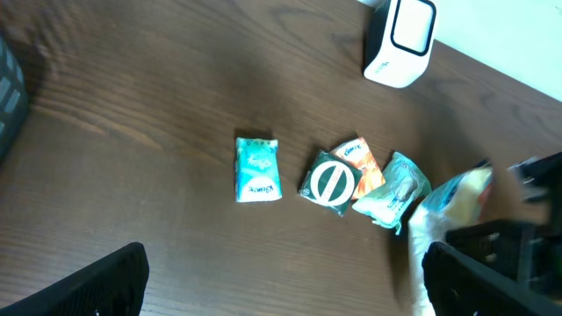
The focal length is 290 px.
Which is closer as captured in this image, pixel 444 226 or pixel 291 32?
pixel 444 226

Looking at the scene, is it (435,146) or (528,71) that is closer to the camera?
(435,146)

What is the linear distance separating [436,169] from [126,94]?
18.63 inches

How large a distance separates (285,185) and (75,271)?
9.56 inches

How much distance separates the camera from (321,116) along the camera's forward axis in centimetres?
41.9

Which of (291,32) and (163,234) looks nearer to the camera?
(163,234)

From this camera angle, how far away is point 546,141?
606 mm

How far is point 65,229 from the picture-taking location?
28.3 centimetres

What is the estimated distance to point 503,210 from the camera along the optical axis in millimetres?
512

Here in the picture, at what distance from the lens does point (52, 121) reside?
29.9 centimetres

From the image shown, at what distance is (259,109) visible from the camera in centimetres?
38.7

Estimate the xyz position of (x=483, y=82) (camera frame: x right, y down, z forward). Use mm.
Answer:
(406, -154, 574)

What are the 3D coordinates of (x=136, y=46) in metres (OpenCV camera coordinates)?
(-0.181, -0.137, 0.348)

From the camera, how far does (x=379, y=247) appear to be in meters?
0.405

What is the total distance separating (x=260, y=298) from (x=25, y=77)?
354mm

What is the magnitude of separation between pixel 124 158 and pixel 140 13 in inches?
7.43

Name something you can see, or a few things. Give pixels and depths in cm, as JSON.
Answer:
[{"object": "small packets", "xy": [334, 179], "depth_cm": 35.8}]

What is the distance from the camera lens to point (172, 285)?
30.6 centimetres
